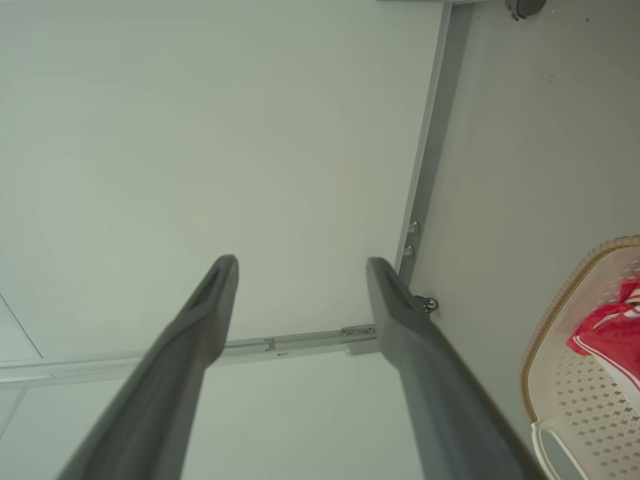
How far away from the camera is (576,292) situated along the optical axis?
1.296 ft

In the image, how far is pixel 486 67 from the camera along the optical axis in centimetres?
69.1

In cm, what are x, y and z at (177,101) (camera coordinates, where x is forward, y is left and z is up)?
(67.6, 30.7, 30.1)

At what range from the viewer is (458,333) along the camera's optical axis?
0.882 meters

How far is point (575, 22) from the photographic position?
0.500 metres

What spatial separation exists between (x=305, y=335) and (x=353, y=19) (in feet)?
2.984

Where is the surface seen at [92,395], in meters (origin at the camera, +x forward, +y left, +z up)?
(0.872, 0.656, -0.451)

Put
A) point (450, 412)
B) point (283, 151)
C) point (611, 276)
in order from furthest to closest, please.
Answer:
1. point (283, 151)
2. point (611, 276)
3. point (450, 412)

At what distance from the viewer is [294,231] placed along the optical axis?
907 millimetres

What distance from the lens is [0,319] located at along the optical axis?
33.12 inches

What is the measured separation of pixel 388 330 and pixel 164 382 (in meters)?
0.057

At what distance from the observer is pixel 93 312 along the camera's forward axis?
0.913 metres

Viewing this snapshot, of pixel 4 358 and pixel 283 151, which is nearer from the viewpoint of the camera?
pixel 283 151

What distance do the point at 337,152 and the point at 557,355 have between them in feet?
1.907

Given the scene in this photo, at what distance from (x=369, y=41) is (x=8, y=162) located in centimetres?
84.4

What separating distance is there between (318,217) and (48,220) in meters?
0.689

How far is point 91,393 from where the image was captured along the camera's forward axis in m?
0.875

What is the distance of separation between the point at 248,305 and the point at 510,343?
691 millimetres

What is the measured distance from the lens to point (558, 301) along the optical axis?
406mm

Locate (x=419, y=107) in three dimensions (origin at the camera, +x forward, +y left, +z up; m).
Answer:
(0.793, -0.235, 0.315)

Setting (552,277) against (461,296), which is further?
(461,296)

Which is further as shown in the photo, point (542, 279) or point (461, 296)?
point (461, 296)

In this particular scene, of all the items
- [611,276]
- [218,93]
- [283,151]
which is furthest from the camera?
[283,151]
